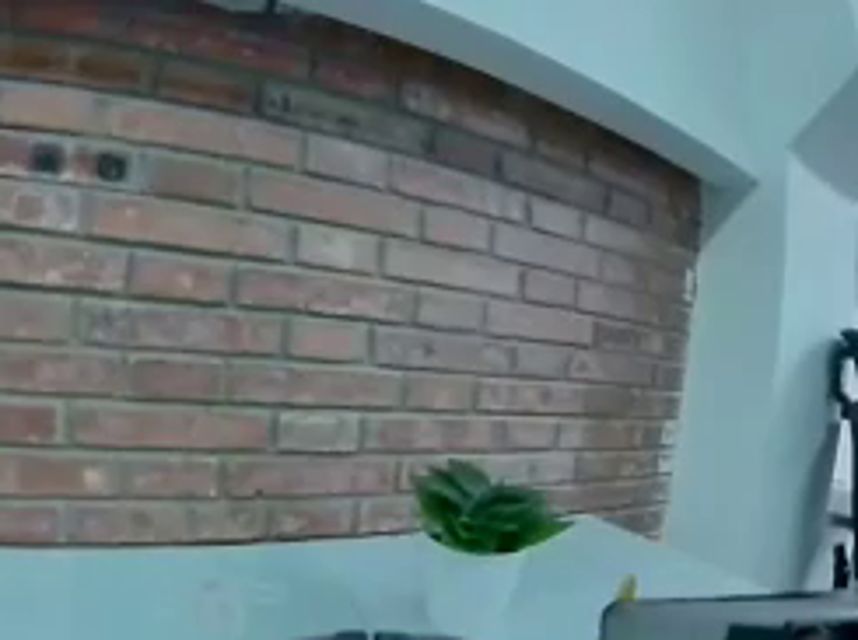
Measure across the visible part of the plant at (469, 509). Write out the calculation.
Actual size ≈ 13.0 cm
Edge pixels: (418, 489), (545, 540)
Size in pixels = √((545 - 418)² + (540 - 489)²) = 137 px
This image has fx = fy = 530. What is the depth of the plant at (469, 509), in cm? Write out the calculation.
Distance = focal length · actual size / size in pixels = 530 · 13.0 / 137 = 50.3 cm
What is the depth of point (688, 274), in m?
0.98
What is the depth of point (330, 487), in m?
0.69
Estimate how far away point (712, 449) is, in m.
0.95
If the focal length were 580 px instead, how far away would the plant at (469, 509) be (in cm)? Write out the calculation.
Distance = focal length · actual size / size in pixels = 580 · 13.0 / 137 = 55.0 cm
